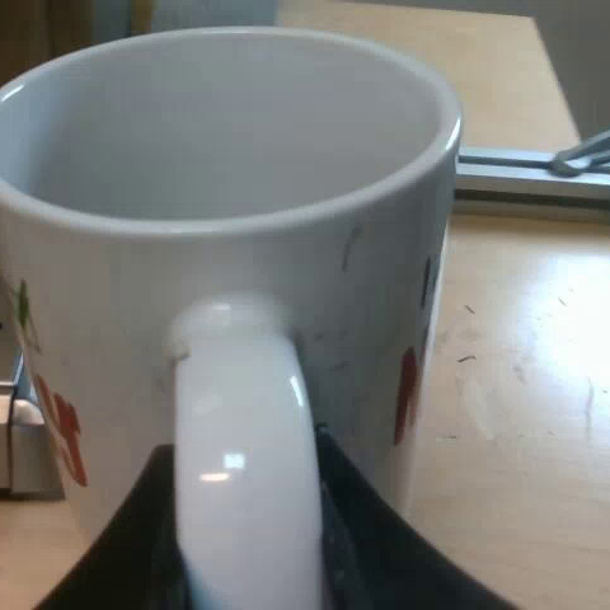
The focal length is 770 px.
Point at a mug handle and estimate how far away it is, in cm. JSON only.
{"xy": [247, 475], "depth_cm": 8.3}
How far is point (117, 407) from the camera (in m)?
0.120
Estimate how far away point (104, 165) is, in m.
0.160
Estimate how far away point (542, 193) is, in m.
0.471
